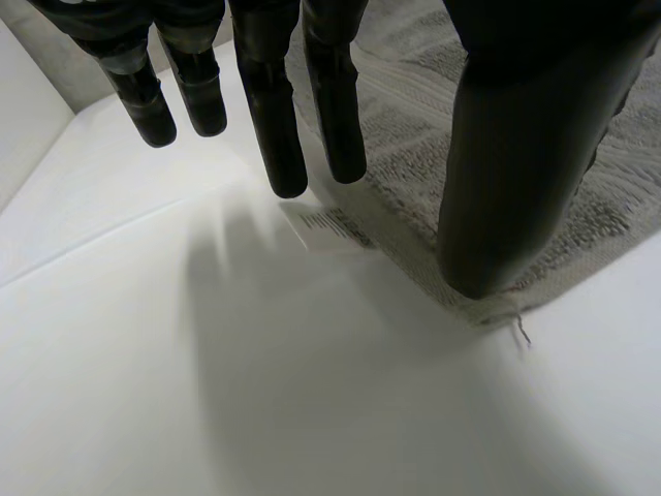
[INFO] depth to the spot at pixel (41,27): 61.7 cm
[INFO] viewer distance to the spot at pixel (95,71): 66.5 cm
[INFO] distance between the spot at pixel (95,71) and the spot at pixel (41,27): 8.5 cm
